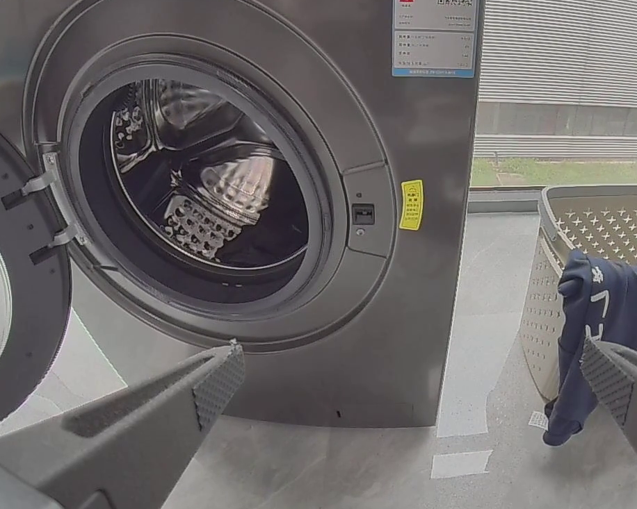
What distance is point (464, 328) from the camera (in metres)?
0.785

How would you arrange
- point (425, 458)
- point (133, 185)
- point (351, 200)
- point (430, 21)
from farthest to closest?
point (425, 458), point (133, 185), point (351, 200), point (430, 21)

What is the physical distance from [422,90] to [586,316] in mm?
360

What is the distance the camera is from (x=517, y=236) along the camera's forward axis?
99.4 cm

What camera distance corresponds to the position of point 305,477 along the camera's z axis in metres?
0.597

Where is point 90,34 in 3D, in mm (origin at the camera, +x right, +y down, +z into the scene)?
(-233, -193, 288)

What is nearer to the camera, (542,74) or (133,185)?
(133,185)

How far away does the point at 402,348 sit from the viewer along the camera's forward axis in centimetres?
46.8

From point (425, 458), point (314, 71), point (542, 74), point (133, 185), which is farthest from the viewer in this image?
point (542, 74)

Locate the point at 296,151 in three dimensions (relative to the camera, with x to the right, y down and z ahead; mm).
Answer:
(-22, -91, 321)

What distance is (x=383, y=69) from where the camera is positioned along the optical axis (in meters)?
0.253

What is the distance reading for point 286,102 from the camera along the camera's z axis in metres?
0.296

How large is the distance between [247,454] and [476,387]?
0.439 metres

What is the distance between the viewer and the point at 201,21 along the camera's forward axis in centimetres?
26.2

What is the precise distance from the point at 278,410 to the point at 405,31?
610 mm

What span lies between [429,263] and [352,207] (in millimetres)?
101

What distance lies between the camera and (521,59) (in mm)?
846

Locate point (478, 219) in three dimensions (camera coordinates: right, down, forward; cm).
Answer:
(51.1, -10.2, 108.8)

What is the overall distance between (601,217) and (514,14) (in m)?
0.657

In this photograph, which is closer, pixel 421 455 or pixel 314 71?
pixel 314 71

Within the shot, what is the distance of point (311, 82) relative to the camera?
0.912ft

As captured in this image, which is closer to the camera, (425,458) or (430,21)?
(430,21)

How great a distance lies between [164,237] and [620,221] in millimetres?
824
